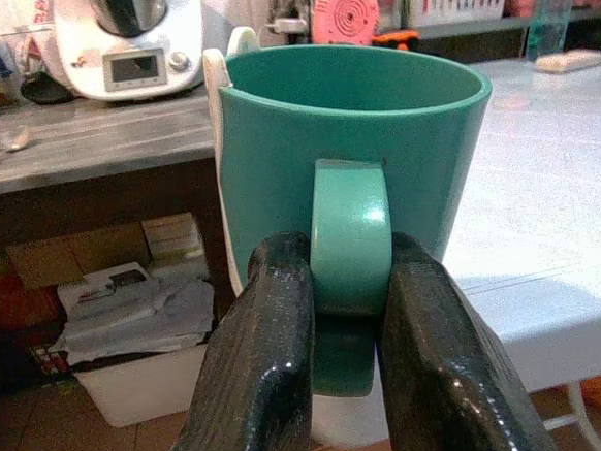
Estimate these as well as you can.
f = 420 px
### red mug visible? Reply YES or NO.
NO.

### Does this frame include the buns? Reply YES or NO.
NO.

